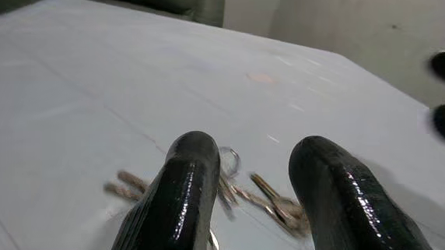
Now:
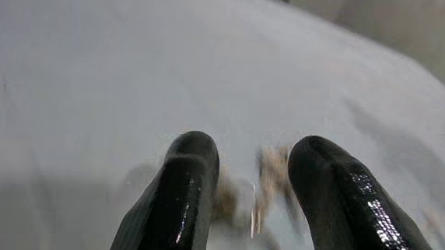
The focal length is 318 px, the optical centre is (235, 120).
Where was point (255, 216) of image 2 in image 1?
hidden
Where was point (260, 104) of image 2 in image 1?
[190, 122]
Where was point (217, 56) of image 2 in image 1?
[147, 87]
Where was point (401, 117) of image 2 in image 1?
[324, 108]
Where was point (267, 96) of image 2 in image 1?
[196, 114]
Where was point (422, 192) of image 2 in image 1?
hidden
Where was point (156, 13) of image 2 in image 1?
[85, 59]
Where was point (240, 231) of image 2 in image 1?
hidden
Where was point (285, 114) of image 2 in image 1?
[213, 126]
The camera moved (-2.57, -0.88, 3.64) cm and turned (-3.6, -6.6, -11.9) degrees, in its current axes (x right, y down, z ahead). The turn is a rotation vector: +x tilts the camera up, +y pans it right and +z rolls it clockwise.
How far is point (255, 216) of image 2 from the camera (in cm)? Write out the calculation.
In image 1: hidden, so can't triangulate
Depth by eye ≈ 15.3 cm
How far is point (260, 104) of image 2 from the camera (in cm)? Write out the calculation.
In image 1: (190, 122)
Lens distortion: small
With the camera's turn undone = (190, 122) rotated by (3.6, 6.6, 11.9) degrees = (229, 97)
Shift in x = 229 - 260 = -31 px
Pixels from centre = 229 - 235 = -6 px
Depth = (focal length · move right - pixels from centre · move ahead) / shift = (318 · (-2.57) - (-6) · 3.64) / (-31) = (-817.26 - (-21.84)) / (-31) = -795.42 / (-31) = 25.7 cm
